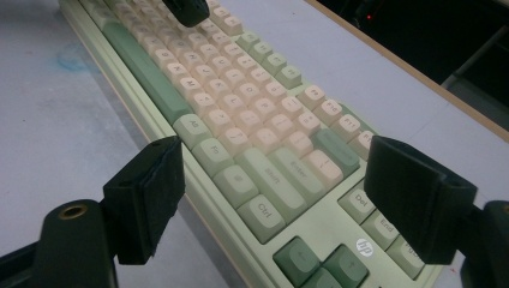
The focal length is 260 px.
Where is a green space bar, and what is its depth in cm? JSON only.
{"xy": [172, 105], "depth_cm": 17.3}
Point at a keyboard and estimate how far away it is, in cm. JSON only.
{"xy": [213, 89], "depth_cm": 19.3}
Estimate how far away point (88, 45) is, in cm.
21.5
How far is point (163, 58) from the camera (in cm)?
20.1
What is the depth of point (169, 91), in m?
0.18
